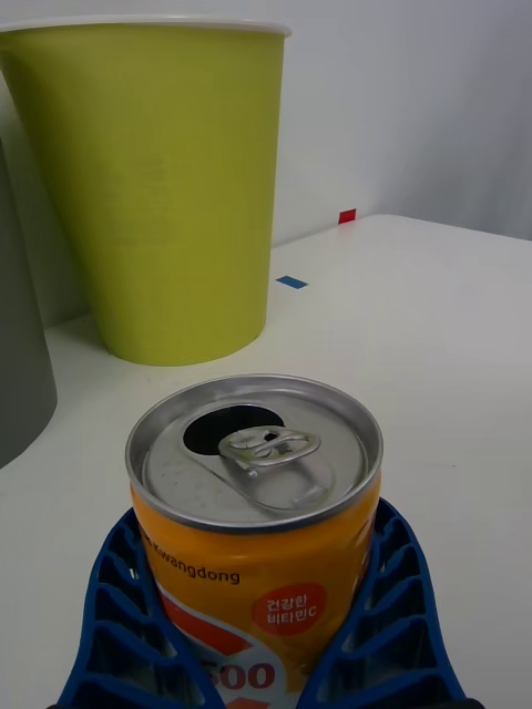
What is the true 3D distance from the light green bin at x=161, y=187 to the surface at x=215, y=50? About 83 mm.
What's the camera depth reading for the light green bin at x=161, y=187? About 278 mm from the camera.
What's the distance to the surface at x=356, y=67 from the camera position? Maybe 568 mm.
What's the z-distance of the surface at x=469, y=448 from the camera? About 270 mm from the camera.
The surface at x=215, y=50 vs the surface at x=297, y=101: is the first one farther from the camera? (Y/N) N
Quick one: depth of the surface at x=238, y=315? 359 mm.
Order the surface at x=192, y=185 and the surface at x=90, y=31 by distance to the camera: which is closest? That would be the surface at x=90, y=31.
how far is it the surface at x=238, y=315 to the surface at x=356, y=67 Roughly 430 mm in a straight line.
